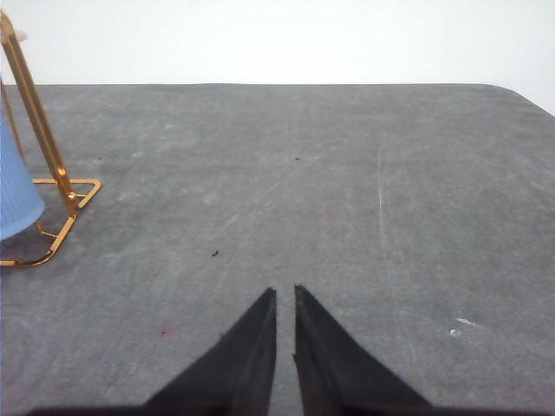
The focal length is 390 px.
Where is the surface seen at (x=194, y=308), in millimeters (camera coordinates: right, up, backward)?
(-61, -69, -266)

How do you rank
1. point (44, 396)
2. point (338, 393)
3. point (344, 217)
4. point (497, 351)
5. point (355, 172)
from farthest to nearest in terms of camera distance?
point (355, 172), point (344, 217), point (497, 351), point (44, 396), point (338, 393)

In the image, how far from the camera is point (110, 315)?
0.261 m

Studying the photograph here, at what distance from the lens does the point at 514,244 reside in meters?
0.325

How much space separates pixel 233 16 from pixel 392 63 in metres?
0.277

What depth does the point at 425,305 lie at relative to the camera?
0.270 meters

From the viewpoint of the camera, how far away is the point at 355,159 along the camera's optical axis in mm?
453

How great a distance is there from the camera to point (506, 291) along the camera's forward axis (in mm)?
281

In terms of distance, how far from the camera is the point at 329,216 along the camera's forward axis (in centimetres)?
35.8

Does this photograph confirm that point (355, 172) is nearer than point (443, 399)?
No

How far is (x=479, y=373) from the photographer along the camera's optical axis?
0.746 ft

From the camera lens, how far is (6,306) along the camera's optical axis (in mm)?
266

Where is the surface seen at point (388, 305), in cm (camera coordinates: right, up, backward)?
(7.1, -6.8, -27.0)

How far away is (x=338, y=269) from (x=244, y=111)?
13.99 inches

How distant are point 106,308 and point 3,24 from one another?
0.205 meters

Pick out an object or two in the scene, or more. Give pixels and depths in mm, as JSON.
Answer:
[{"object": "rack", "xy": [55, 172], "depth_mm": 322}]

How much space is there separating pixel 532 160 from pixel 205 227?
37.8 centimetres

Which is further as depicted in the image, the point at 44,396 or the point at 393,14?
the point at 393,14
